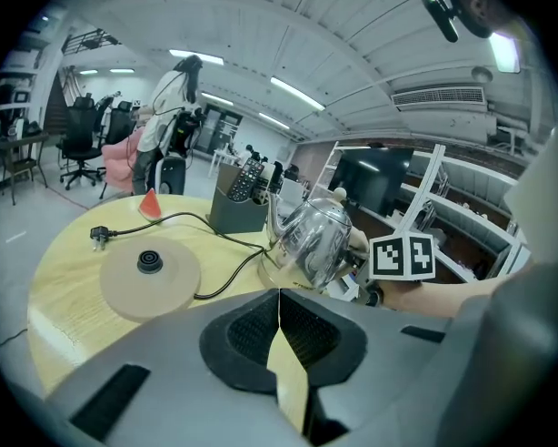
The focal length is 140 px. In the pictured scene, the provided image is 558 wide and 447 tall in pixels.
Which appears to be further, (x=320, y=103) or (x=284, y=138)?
(x=284, y=138)

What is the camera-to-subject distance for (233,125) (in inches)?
172.08

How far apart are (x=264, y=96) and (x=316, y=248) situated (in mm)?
5087

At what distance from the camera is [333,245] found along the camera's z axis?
0.731ft

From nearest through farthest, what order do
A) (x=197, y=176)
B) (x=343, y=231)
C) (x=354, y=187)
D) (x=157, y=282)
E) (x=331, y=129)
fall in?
(x=157, y=282), (x=343, y=231), (x=354, y=187), (x=197, y=176), (x=331, y=129)

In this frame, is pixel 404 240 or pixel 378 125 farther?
pixel 378 125

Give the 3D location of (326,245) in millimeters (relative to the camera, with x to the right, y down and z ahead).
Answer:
(79, 36, 220)

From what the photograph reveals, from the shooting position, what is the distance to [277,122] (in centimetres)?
428.8

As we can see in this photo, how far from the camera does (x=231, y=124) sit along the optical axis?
4.343 metres

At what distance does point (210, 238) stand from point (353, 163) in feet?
6.554

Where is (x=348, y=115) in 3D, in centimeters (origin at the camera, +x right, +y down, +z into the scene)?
(169.2, -261.5, 259.5)

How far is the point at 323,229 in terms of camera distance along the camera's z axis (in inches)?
8.63

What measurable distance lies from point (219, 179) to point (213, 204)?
2.56 inches

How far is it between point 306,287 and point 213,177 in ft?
13.101

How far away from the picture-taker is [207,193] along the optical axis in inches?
93.87

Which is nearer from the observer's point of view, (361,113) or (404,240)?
(404,240)

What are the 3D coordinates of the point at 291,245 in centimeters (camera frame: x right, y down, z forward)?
(2.1, 3.7, 22.8)

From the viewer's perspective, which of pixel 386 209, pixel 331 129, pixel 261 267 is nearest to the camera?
pixel 261 267

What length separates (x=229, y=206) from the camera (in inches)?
12.63

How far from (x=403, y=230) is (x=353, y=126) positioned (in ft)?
11.067

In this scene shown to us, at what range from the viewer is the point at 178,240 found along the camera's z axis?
0.242 m

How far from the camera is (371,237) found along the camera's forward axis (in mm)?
2015

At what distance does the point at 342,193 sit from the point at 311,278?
159mm
